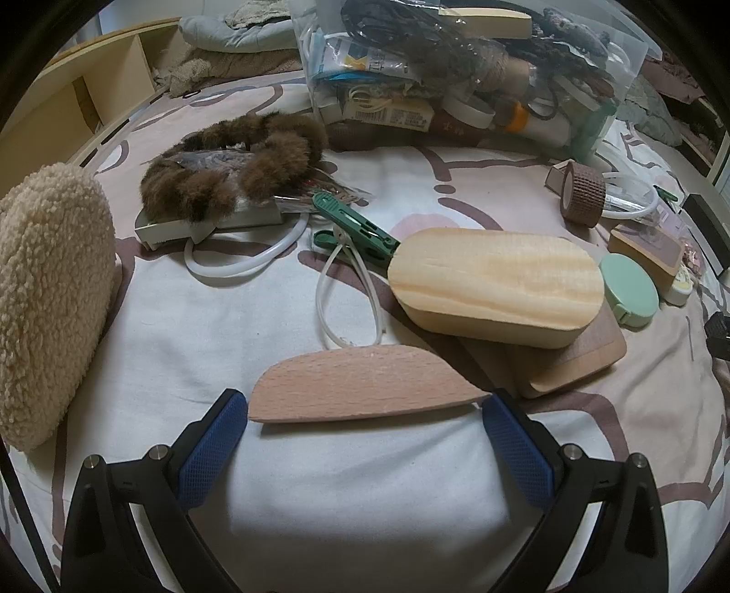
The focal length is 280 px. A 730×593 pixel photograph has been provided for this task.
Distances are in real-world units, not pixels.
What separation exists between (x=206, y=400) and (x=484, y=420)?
0.364 feet

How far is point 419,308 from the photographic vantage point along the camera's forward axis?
0.330ft

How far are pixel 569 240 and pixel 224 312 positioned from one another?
208mm

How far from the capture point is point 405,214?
15.6 centimetres

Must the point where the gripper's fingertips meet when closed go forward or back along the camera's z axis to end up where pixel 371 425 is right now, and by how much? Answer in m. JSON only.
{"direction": "back", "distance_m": 0.036}

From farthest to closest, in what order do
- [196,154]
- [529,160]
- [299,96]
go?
1. [299,96]
2. [529,160]
3. [196,154]

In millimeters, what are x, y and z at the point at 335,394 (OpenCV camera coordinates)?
(-9, 27, 91)

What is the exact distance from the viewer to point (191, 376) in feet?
0.34

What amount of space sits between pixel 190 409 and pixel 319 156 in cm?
16.1

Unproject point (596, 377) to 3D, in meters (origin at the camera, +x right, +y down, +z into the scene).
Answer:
(0.109, 0.030, 0.094)

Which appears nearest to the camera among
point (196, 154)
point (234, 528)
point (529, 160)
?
point (234, 528)

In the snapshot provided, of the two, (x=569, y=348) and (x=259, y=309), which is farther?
(x=259, y=309)

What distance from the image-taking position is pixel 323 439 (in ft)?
0.30

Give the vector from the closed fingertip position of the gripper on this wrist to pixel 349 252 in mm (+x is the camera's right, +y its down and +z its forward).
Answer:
(-6, -64, 2)

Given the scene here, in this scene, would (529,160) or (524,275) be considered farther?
(529,160)

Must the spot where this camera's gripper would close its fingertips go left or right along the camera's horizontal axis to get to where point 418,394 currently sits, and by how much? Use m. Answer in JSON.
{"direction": "right", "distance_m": 0.019}

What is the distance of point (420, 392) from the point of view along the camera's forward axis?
0.298 ft

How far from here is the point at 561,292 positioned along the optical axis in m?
0.08

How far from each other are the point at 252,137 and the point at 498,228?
0.21 metres

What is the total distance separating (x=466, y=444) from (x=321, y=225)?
128 mm

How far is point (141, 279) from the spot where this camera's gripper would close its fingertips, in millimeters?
147

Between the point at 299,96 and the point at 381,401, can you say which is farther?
the point at 299,96

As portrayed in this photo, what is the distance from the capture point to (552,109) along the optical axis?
0.544ft

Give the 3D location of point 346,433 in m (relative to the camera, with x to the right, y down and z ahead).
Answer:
(-0.006, 0.043, 0.094)

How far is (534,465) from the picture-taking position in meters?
0.06

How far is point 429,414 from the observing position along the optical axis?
9.6cm

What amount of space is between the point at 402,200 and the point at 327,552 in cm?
18.2
